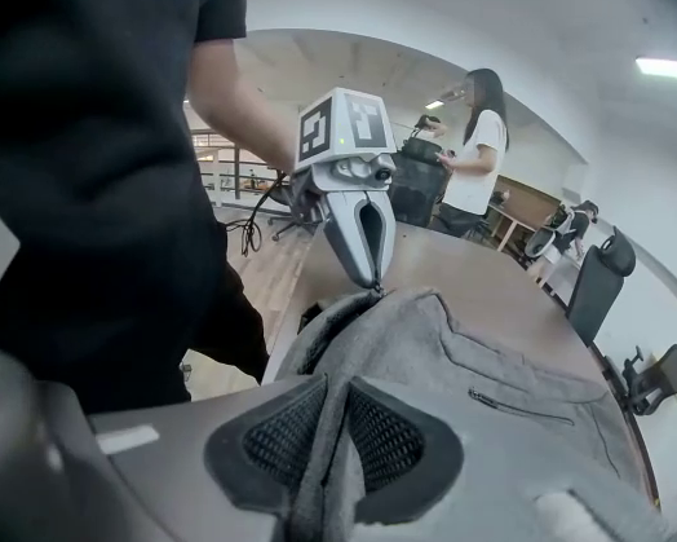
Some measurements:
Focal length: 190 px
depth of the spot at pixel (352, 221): 0.19 meters
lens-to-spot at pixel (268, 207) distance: 2.25 meters
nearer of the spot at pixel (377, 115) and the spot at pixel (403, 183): the spot at pixel (377, 115)
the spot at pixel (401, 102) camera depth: 4.25 meters
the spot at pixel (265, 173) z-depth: 2.40 meters
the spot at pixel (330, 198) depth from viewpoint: 0.18 meters
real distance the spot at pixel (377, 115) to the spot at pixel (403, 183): 1.50 meters
